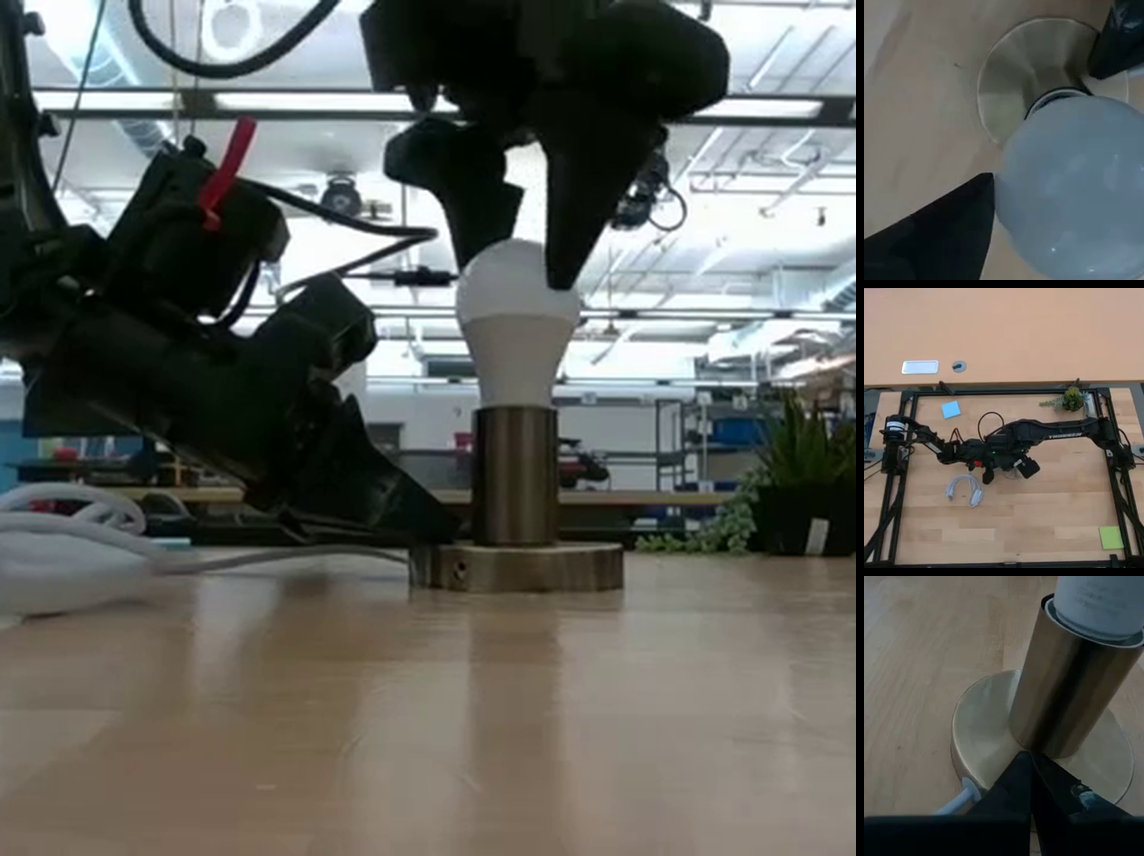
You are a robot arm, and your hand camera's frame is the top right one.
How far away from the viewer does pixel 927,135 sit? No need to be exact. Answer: 25 cm
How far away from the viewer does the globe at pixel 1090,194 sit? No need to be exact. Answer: 10 cm
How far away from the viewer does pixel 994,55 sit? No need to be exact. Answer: 22 cm
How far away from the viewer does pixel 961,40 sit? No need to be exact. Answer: 22 cm
